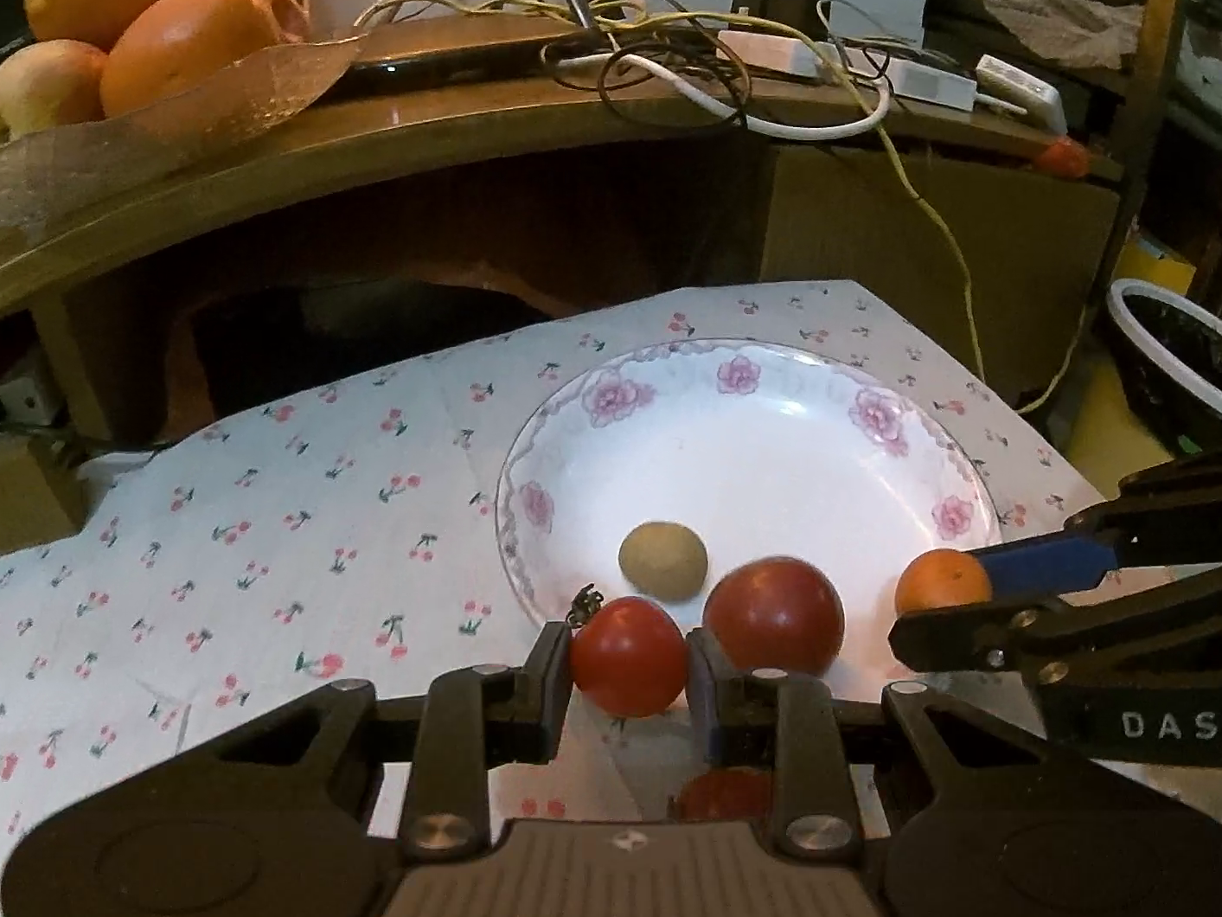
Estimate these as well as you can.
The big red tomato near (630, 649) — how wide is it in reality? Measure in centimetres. 2.6 cm
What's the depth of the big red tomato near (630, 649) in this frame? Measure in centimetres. 13.5 cm
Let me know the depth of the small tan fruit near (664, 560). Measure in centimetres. 20.9 cm
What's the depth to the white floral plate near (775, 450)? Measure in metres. 0.272 m
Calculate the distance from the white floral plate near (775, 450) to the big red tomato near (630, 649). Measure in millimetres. 159 mm
